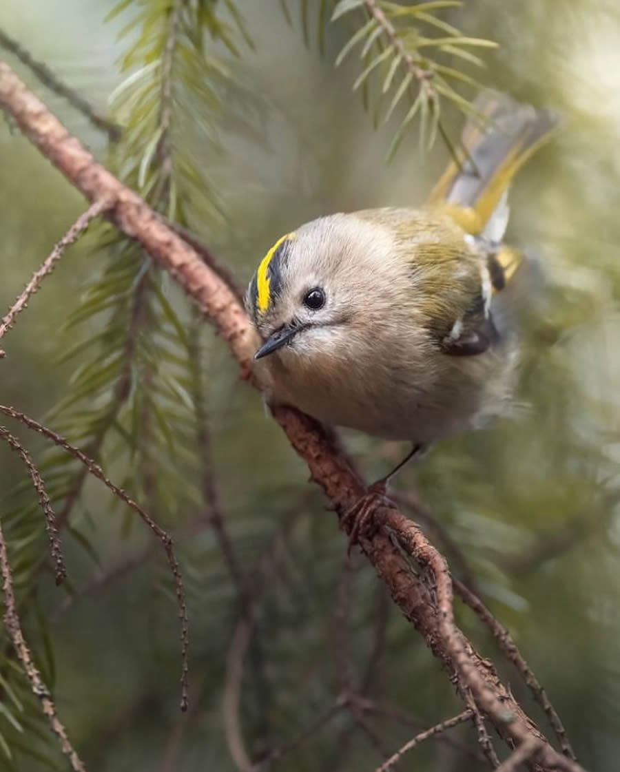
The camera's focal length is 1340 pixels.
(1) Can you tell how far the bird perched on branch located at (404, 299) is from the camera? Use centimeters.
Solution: approximately 26.1 centimeters
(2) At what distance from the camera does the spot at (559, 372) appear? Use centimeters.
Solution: approximately 27.8 centimeters
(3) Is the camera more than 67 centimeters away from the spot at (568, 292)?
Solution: no
